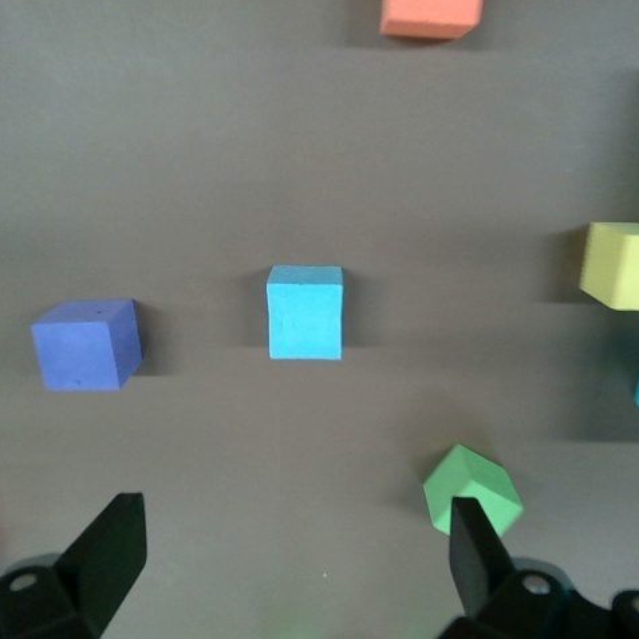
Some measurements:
how far forward must the claw go to be level with the resting block at pixel (x=87, y=338)
Give it in mm. No need to be exact. Number only.
252
For the resting block at pixel (x=87, y=338), what's the left/right correction for the gripper, in mm? No need to be exact. Number only. Use signs: + is right.
-185
